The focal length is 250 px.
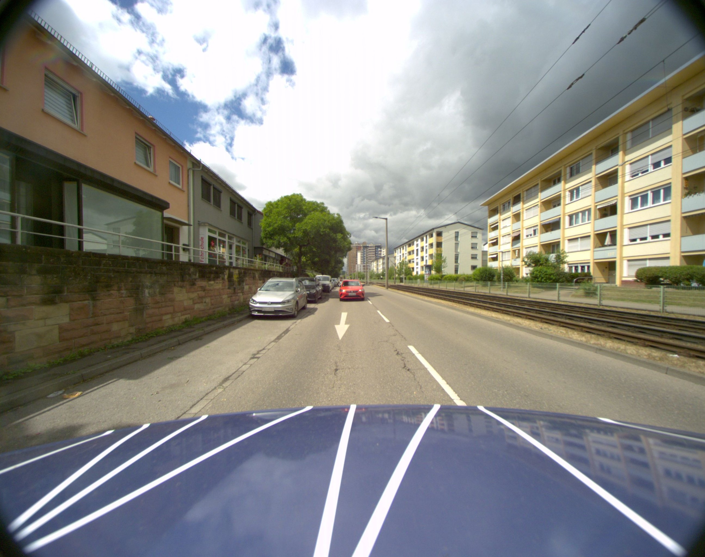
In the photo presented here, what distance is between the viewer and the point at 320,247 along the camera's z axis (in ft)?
61.9

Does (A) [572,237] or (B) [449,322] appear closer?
(B) [449,322]

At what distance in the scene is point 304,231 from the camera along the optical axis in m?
18.7

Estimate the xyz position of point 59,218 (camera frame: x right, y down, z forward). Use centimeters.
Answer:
(-850, -180, 714)

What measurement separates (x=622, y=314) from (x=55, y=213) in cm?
2026

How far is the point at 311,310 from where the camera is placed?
42.5 ft

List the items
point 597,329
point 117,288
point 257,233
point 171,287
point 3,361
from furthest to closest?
point 257,233 > point 597,329 > point 171,287 > point 117,288 > point 3,361

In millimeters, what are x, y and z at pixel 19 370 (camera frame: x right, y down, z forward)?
(-4757, 1265, 3517)

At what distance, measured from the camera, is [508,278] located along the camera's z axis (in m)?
25.9

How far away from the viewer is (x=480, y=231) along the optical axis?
6070 cm

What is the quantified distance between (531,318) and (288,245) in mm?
15415

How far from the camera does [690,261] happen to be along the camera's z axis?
16.8 meters

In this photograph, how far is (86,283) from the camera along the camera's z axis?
444cm

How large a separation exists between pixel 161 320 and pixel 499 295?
22.7 metres

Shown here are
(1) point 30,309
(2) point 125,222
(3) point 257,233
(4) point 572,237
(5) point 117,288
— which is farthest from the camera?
(4) point 572,237

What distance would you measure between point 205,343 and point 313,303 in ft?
31.6

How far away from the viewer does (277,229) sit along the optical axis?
18941 mm

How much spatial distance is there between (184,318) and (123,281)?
84.5 inches

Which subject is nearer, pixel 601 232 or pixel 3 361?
pixel 3 361

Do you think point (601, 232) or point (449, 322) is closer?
point (449, 322)

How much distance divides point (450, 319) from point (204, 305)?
8385 mm

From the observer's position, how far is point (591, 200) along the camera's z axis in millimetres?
23803

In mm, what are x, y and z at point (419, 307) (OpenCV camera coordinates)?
(3321, 1350, 12588)
